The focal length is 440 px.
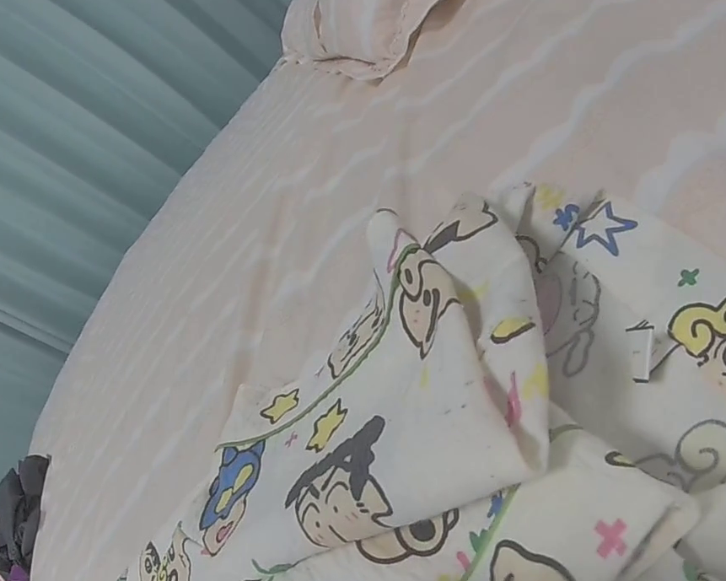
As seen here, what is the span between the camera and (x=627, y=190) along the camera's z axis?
5.97 inches

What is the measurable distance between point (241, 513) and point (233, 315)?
0.684 ft

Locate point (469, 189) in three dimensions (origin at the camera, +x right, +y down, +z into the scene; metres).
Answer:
(0.052, -0.053, 0.223)

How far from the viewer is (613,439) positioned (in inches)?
4.03

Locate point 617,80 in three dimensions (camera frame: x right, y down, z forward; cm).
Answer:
(12.0, -11.2, 19.5)

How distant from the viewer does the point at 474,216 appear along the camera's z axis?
0.140m

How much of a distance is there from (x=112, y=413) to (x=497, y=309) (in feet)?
1.820

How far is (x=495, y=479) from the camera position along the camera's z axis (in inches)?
3.29

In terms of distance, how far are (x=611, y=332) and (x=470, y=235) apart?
54mm

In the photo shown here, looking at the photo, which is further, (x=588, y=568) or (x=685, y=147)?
(x=685, y=147)

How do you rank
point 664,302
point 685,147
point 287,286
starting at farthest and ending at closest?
point 287,286 > point 685,147 > point 664,302

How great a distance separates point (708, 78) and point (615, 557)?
20.3 centimetres

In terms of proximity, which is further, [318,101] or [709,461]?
[318,101]

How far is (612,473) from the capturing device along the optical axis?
78mm

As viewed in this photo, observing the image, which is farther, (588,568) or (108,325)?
(108,325)

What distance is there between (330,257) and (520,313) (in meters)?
0.183

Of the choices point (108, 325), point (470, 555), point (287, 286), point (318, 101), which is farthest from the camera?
point (108, 325)

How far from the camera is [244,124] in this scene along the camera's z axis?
913 mm

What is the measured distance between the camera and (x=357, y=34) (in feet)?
1.538

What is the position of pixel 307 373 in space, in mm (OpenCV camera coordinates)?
(-30, 42, 230)

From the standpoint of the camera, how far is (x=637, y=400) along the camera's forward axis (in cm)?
10.4

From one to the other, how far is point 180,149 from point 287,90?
2.990 ft

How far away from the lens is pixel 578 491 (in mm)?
80
